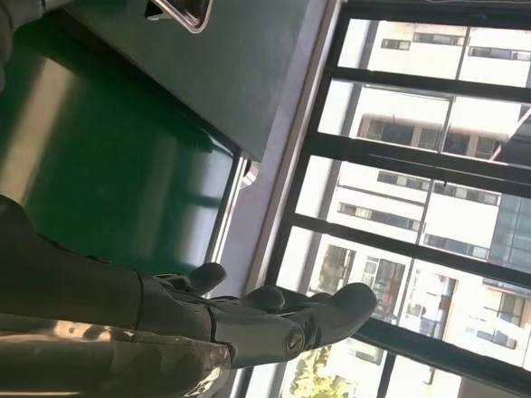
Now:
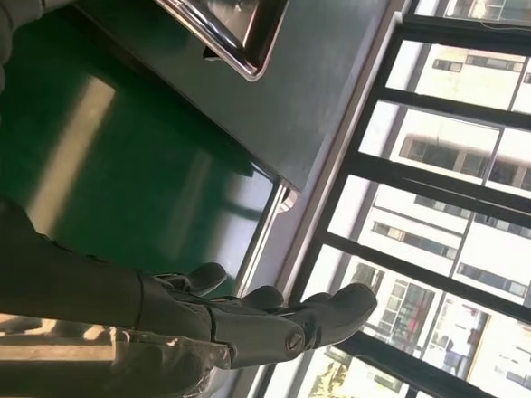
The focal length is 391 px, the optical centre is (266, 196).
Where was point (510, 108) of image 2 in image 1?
[457, 78]
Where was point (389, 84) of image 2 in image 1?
[341, 63]
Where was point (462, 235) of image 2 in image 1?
[424, 204]
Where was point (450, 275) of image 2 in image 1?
[417, 243]
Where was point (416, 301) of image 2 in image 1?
[388, 276]
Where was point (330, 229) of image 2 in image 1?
[298, 210]
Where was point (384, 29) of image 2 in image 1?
[331, 9]
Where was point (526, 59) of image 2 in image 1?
[467, 31]
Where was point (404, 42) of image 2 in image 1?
[352, 21]
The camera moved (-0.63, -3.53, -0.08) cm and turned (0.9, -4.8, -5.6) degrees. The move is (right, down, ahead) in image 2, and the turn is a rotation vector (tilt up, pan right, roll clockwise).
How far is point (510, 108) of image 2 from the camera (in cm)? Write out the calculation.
In image 1: (457, 78)
Lens distortion: small
With the camera's turn undone = (457, 78) rotated by (-0.9, 4.8, 5.6) degrees = (509, 101)
Parallax in y = 101 − 108 = -7 px, too small to triangulate
Depth ≈ 254.3 cm
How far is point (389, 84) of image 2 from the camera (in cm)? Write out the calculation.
In image 1: (341, 63)
Lens distortion: small
With the camera's turn undone = (341, 63) rotated by (-0.9, 4.8, 5.6) degrees = (388, 77)
Parallax in y = 77 − 84 = -7 px, too small to triangulate
Depth ≈ 294.5 cm
